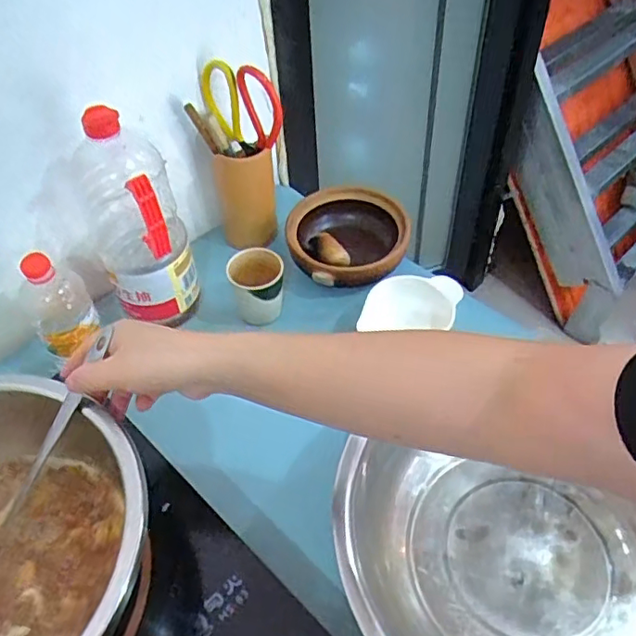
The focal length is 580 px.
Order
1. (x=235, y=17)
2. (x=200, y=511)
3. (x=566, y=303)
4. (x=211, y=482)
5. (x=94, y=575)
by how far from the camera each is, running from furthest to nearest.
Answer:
1. (x=566, y=303)
2. (x=235, y=17)
3. (x=211, y=482)
4. (x=200, y=511)
5. (x=94, y=575)

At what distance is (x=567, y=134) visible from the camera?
1647 mm

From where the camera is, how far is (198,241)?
0.848 meters

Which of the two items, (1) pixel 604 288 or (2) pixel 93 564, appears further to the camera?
(1) pixel 604 288

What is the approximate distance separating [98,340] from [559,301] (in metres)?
1.603

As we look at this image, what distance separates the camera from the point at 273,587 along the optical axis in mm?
470

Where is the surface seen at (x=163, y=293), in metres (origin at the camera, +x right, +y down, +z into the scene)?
(-0.189, -0.030, 0.704)

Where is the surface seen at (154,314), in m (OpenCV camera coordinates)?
(-0.214, -0.004, 0.753)

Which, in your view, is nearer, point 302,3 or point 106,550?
point 106,550

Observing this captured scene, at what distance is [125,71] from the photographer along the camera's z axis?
0.659 meters

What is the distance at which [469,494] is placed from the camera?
23.45 inches

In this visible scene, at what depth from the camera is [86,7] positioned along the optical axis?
0.601m

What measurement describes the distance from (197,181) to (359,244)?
0.263 metres

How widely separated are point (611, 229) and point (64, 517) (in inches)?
68.14

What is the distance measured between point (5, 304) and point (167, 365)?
1.284ft

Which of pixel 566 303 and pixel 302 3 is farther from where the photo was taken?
pixel 566 303

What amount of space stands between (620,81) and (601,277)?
1.996 ft

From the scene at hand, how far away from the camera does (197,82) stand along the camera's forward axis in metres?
0.712

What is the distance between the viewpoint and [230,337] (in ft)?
1.363

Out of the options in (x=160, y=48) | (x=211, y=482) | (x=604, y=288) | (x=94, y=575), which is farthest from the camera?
(x=604, y=288)

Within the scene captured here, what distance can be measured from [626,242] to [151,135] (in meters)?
1.598

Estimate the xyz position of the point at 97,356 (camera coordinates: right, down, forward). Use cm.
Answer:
(-17.3, 3.0, 45.4)

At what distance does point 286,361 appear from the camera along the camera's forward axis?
1.330 feet
